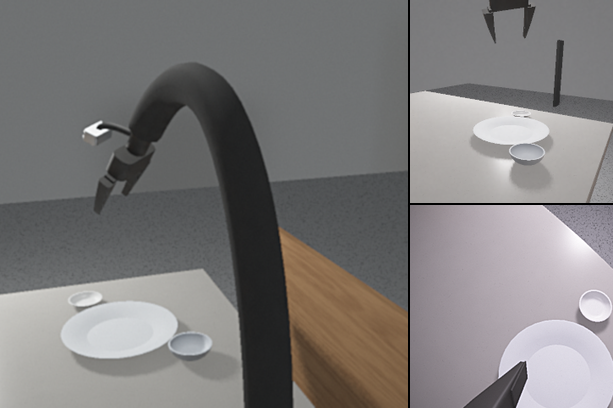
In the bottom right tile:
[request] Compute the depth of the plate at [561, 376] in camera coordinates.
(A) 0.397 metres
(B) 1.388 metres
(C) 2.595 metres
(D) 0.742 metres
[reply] A
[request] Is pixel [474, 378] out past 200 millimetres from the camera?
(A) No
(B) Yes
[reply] B
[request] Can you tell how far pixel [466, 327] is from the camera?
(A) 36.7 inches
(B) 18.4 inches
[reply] B
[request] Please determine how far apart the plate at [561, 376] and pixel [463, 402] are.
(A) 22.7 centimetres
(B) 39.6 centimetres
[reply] A
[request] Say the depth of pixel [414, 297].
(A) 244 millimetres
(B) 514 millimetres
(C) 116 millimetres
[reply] B
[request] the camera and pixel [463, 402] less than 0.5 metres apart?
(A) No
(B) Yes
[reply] B
